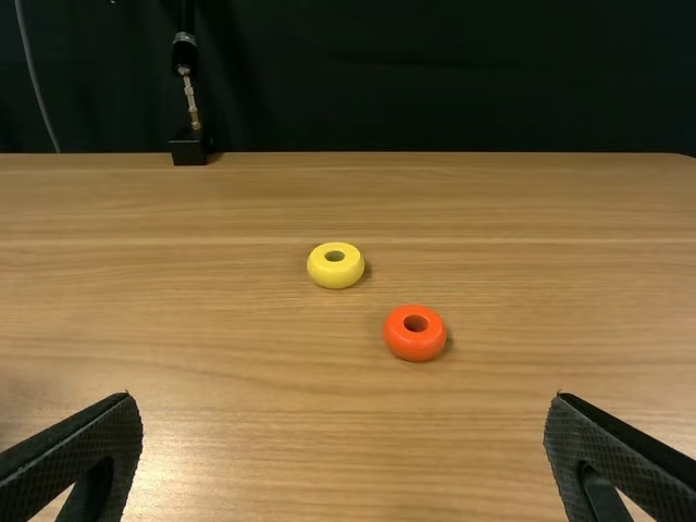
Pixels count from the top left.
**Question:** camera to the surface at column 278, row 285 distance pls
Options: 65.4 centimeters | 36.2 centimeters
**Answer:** 36.2 centimeters

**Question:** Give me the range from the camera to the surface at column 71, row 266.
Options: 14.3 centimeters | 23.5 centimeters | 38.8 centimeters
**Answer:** 38.8 centimeters

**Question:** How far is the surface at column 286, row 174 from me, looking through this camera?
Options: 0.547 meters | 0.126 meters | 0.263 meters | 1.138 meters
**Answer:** 0.547 meters

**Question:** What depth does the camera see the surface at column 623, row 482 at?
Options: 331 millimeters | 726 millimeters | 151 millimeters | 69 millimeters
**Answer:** 69 millimeters

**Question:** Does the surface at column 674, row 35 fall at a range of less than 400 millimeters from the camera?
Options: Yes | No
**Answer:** No

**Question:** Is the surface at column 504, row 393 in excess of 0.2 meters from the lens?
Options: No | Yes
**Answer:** Yes

